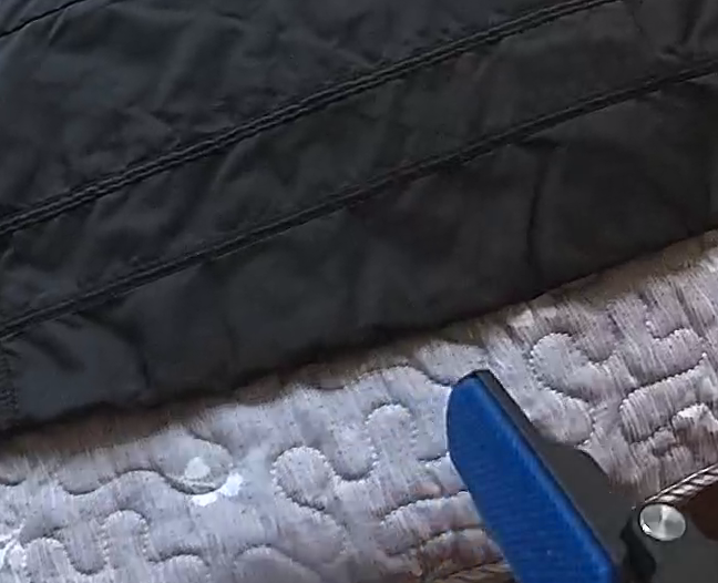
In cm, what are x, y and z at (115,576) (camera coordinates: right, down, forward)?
(-8.1, 10.7, 22.1)

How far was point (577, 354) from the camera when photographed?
0.242 m

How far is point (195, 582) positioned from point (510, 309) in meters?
0.147

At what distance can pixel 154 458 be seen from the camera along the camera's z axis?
9.33 inches

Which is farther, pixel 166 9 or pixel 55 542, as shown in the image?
pixel 166 9

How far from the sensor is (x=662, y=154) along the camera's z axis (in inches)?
9.79

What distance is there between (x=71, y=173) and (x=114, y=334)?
0.072 m

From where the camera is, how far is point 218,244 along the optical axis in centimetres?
25.0

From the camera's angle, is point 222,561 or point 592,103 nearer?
point 222,561

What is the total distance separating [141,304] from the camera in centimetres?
24.6

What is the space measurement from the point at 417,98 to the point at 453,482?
0.467ft

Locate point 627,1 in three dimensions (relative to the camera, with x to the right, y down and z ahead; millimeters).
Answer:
(124, -117, 262)

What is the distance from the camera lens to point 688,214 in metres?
0.247

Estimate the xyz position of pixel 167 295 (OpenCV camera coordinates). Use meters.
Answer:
(-0.071, 0.002, 0.247)

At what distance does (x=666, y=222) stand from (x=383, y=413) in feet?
0.426

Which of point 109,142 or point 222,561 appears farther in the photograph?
point 109,142

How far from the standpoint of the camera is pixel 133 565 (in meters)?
0.222

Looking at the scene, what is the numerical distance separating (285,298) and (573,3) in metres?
0.172

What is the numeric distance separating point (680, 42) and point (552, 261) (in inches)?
4.54

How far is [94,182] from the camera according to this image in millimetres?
257

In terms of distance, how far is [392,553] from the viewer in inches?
8.77
